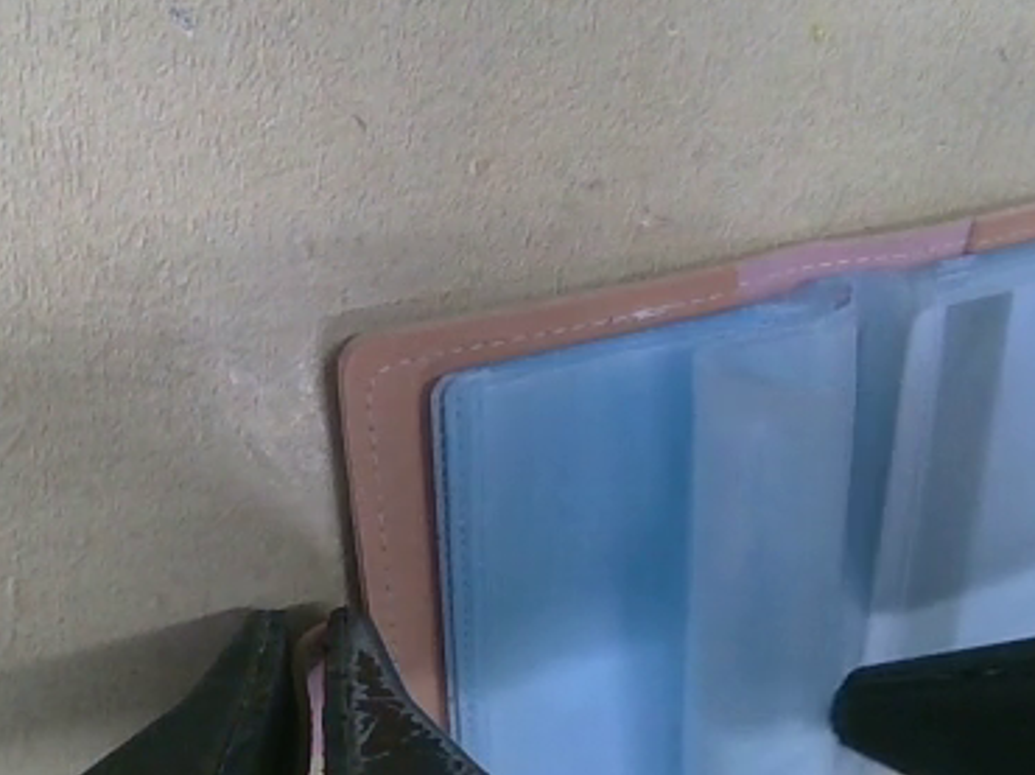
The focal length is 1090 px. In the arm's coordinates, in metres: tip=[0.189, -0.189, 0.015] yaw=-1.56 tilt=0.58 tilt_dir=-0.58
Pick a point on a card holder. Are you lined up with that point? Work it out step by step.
Card holder: at (720, 510)
Where the gripper would land: (300, 618)
Gap right in the picture ≈ 0.063 m
Gap up in the picture ≈ 0.010 m
Picture right, in the arm's axes = (cos(yaw), sin(yaw)) = (cos(-1.56), sin(-1.56)) = (0.011, -1.000)
Picture up, in the arm's axes = (-sin(yaw), cos(yaw)) = (1.000, 0.011)
Move = gap right × picture right + gap up × picture up = 0.063 × (0.011, -1.000) + 0.010 × (1.000, 0.011) = (0.011, -0.063) m
New position = tip + move = (0.189, -0.189) + (0.011, -0.063) = (0.200, -0.252) m
Distance to move = √(0.011² + (-0.063)²) = 0.064 m
Lined up (within 0.02 m)? 0.064 ≥ 0.02, so no
